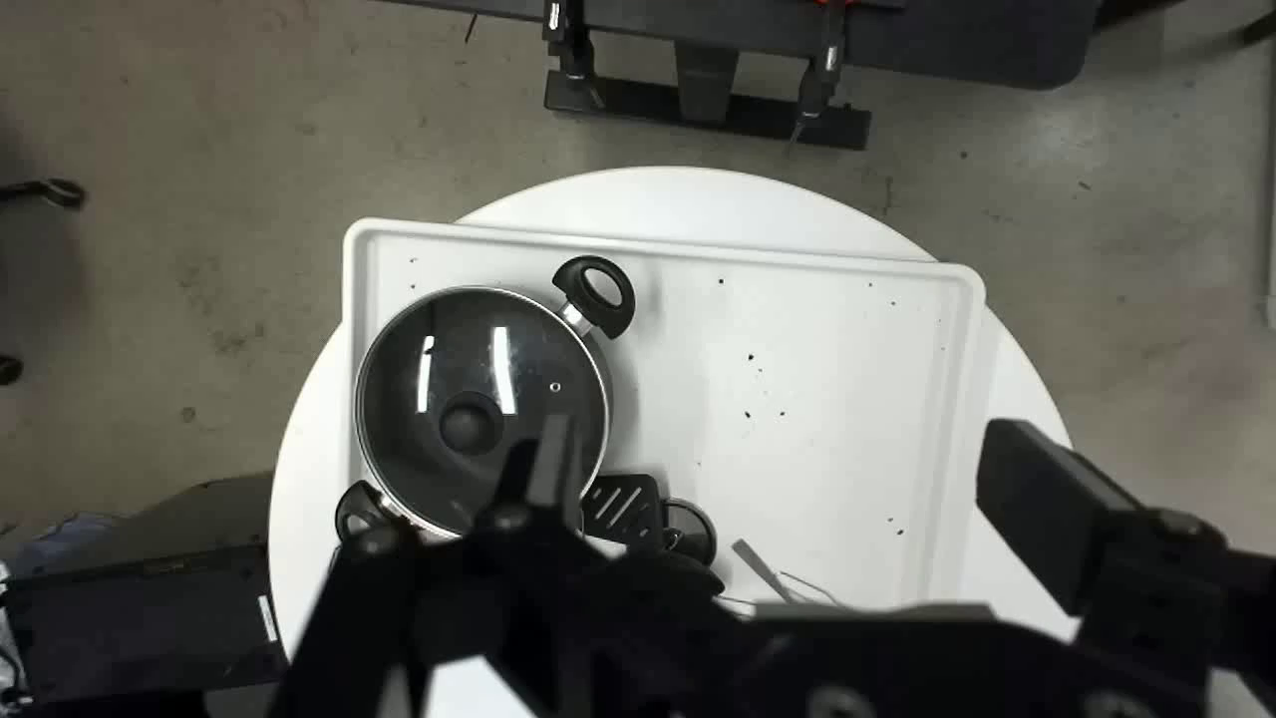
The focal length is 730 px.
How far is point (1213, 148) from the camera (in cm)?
139.9
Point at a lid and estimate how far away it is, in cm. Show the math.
Location: (476, 362)
Endpoints: (364, 451), (586, 350)
Apparent span = √((586 − 364)² + (451 − 350)²) = 244 px
Real span ≈ 23.7 cm
Distance = focal length × real span ÷ apparent span = 730 × 23.7 ÷ 244 = 70.9 cm
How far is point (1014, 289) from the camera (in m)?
1.470
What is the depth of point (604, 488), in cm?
74.9
